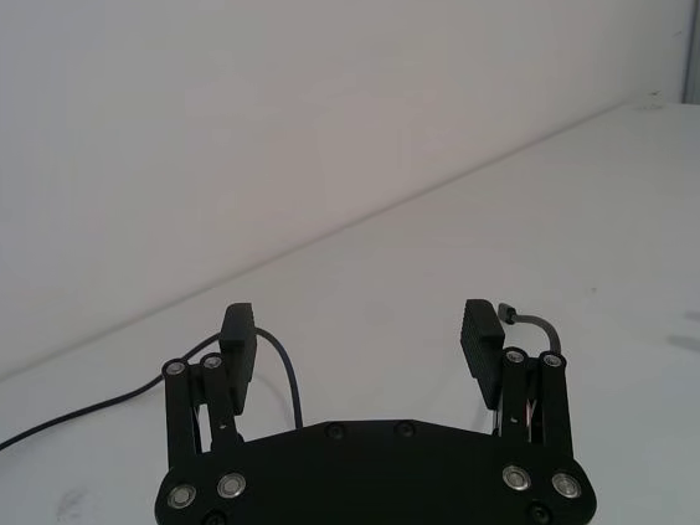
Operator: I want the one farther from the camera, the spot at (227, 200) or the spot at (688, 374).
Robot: The spot at (227, 200).
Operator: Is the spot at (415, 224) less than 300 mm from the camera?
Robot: No.
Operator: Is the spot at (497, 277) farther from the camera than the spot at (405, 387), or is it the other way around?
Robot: The spot at (497, 277).
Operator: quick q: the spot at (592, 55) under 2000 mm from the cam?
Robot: Yes.
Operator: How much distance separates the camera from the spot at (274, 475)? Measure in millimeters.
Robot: 104 mm.
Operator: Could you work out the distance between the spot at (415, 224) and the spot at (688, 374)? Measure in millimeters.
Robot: 327 mm.
